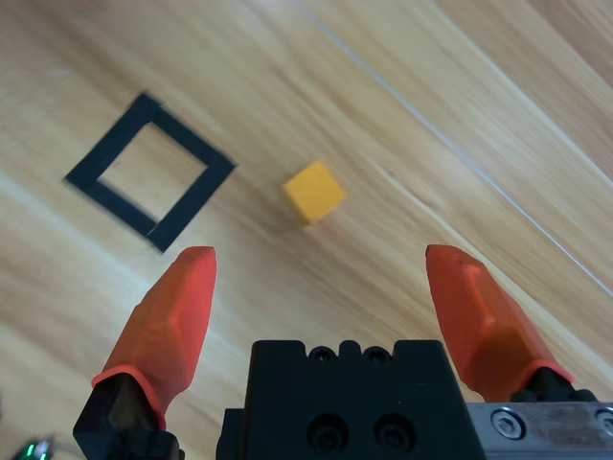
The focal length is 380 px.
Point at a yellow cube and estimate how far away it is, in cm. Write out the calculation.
Position in the image: (313, 191)
Opposite edges: (300, 171), (329, 212)
Span in the image = √((329 − 300)² + (212 − 171)²) = 50 px
True span ≈ 4.2 cm
Distance from the camera = focal length × true span ÷ span in the image = 380 × 4.2 ÷ 50 = 31.9 cm
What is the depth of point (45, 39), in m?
0.313
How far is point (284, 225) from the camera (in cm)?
34.8
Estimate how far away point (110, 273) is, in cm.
32.0
